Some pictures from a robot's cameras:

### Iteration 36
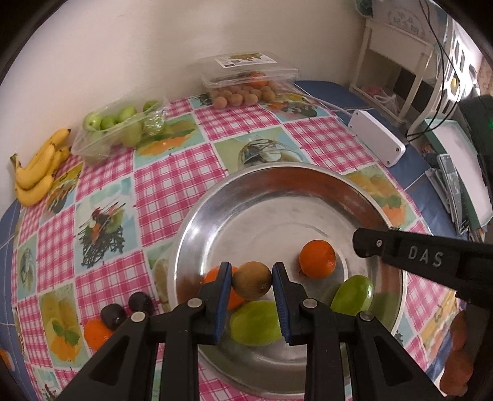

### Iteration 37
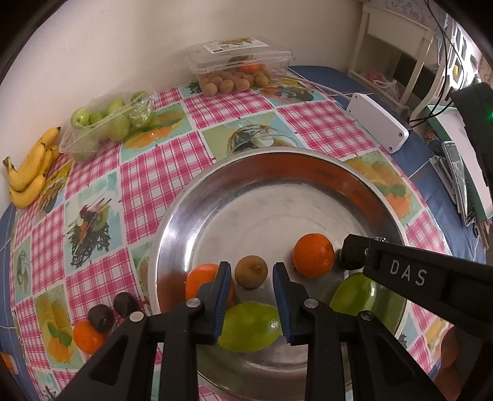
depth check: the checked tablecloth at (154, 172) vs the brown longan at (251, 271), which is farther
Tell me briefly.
Looks like the checked tablecloth.
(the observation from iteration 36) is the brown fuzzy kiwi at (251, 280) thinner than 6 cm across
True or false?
true
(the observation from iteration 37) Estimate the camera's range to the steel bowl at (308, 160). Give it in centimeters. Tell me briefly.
18.5 cm, roughly.
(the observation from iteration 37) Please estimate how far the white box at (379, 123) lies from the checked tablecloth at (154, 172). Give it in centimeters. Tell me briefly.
roughly 34.8 cm
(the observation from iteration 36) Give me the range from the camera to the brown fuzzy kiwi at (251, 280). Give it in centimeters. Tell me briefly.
It's about 11.4 cm away.
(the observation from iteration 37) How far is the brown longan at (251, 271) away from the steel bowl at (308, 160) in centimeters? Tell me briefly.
Looks like 12.5 cm.
